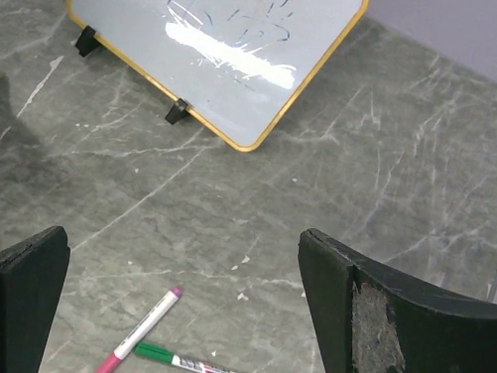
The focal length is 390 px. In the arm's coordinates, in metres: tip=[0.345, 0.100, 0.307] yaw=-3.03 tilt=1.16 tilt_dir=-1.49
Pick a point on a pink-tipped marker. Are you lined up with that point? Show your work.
Pink-tipped marker: at (174, 294)
Going straight down, the gripper lands at: (180, 276)
Gap right in the image ≈ -0.007 m
Gap up in the image ≈ -0.020 m
Image right, in the arm's axes = (cos(yaw), sin(yaw)) = (cos(-3.03), sin(-3.03)) = (-0.994, -0.111)
Image up, in the arm's axes = (-sin(yaw), cos(yaw)) = (0.111, -0.994)
Move = gap right × image right + gap up × image up = -0.007 × (-0.994, -0.111) + (-0.020) × (0.111, -0.994) = (0.005, 0.021) m
Goal = tip + move = (0.345, 0.100) + (0.005, 0.021) = (0.350, 0.121) m
Length of the move = √(0.005² + 0.021²) = 0.022 m
Lined up (within 0.02 m)? 0.022 ≥ 0.02, so no
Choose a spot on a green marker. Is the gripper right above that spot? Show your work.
Green marker: at (143, 349)
Going straight down, the gripper lands at: (180, 276)
Gap right in the image ≈ -0.038 m
Gap up in the image ≈ -0.076 m
Image right, in the arm's axes = (cos(yaw), sin(yaw)) = (cos(-3.03), sin(-3.03)) = (-0.994, -0.111)
Image up, in the arm's axes = (-sin(yaw), cos(yaw)) = (0.111, -0.994)
Move = gap right × image right + gap up × image up = -0.038 × (-0.994, -0.111) + (-0.076) × (0.111, -0.994) = (0.029, 0.080) m
Goal = tip + move = (0.345, 0.100) + (0.029, 0.080) = (0.374, 0.180) m
Length of the move = √(0.029² + 0.080²) = 0.085 m
Lined up (within 0.02 m)? 0.085 ≥ 0.02, so no
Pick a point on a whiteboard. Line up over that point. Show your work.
Whiteboard: at (231, 32)
Going straight down, the gripper lands at: (180, 276)
Gap right in the image ≈ 0.052 m
Gap up in the image ≈ 0.261 m
Image right, in the arm's axes = (cos(yaw), sin(yaw)) = (cos(-3.03), sin(-3.03)) = (-0.994, -0.111)
Image up, in the arm's axes = (-sin(yaw), cos(yaw)) = (0.111, -0.994)
Move = gap right × image right + gap up × image up = 0.052 × (-0.994, -0.111) + 0.261 × (0.111, -0.994) = (-0.023, -0.265) m
Goal = tip + move = (0.345, 0.100) + (-0.023, -0.265) = (0.322, -0.165) m
Length of the move = √((-0.023)² + (-0.265)²) = 0.266 m
Lined up before the move (within 0.02 m)? 0.266 ≥ 0.02, so no
